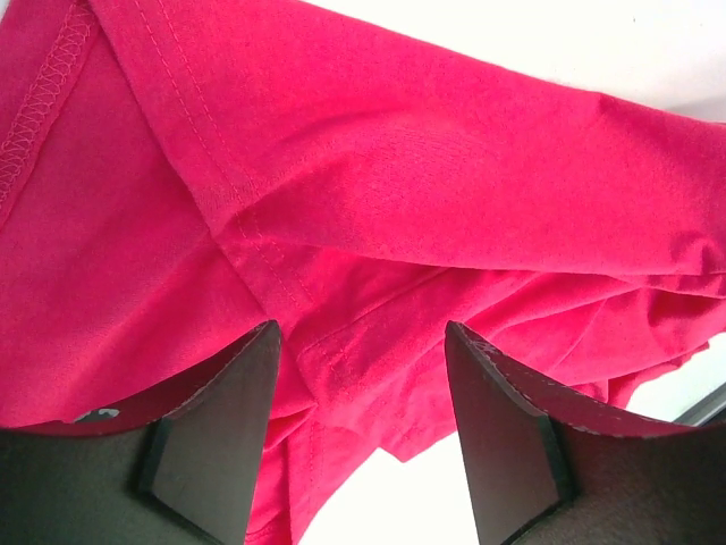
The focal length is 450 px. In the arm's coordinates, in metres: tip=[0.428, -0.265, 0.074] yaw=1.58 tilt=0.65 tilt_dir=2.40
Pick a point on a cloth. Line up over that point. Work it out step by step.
Cloth: pixel (222, 167)
Where the gripper would land: (311, 280)
Offset right in the image ≈ -0.030 m
Offset up in the image ≈ 0.049 m
Image right, in the arm's axes = (cos(yaw), sin(yaw)) = (cos(1.58), sin(1.58)) = (-0.009, 1.000)
Image up, in the arm's axes = (-sin(yaw), cos(yaw)) = (-1.000, -0.009)
Move = offset right · image right + offset up · image up = -0.030 · (-0.009, 1.000) + 0.049 · (-1.000, -0.009) = (-0.049, -0.030) m
New position = tip + move = (0.428, -0.265) + (-0.049, -0.030) = (0.379, -0.295) m
Length of the move = √((-0.049)² + (-0.030)²) = 0.057 m
Lined up before moving (within 0.02 m)? 0.057 ≥ 0.02, so no
